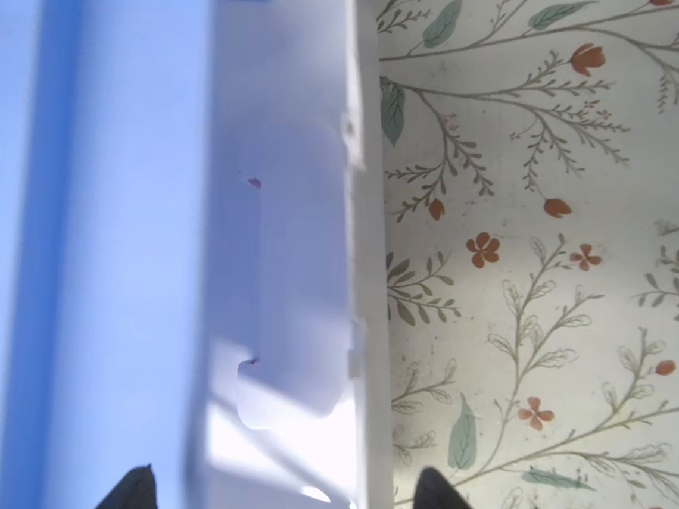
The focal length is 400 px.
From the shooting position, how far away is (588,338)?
211mm

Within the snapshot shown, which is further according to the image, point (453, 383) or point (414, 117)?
point (414, 117)

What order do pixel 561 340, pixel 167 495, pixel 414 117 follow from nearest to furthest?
pixel 167 495, pixel 561 340, pixel 414 117

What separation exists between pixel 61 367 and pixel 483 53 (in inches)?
9.75

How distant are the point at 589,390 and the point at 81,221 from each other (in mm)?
230

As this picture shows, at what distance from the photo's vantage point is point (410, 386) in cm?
22.1

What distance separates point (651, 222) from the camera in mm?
213

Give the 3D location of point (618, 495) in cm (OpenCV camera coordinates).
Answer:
(12.5, 10.3, 20.0)

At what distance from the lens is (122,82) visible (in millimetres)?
125

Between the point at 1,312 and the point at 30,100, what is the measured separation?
0.061 m

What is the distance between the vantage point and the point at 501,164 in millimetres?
229

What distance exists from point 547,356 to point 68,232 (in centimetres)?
21.7

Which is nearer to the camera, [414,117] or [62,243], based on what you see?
[62,243]

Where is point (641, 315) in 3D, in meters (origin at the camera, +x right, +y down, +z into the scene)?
(0.138, 0.027, 0.209)

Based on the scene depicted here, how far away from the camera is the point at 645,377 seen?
0.205 metres

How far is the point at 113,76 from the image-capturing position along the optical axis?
12.5cm

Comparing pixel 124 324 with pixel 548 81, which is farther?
pixel 548 81

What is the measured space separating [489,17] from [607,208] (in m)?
0.116

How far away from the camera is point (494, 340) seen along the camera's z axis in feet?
0.714

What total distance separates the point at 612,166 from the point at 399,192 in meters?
0.101

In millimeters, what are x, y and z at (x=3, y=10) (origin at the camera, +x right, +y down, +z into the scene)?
(-115, -78, 123)

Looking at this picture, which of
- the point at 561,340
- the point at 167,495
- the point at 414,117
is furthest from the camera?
the point at 414,117

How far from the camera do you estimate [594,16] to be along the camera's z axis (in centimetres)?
23.0
